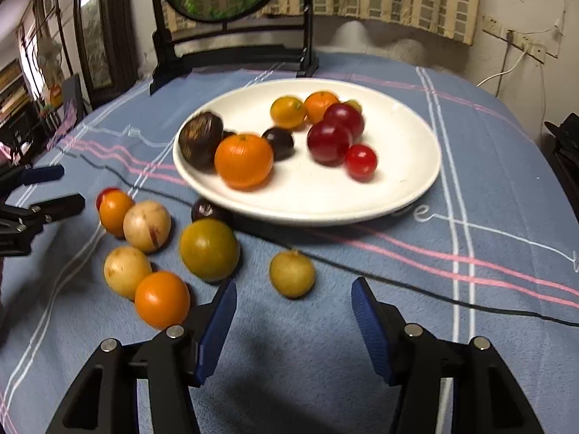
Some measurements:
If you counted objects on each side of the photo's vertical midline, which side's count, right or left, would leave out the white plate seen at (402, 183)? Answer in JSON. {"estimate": "left"}
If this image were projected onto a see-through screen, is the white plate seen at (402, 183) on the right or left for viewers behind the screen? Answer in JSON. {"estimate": "left"}
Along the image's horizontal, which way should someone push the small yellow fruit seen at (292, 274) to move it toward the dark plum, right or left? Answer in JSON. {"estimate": "left"}
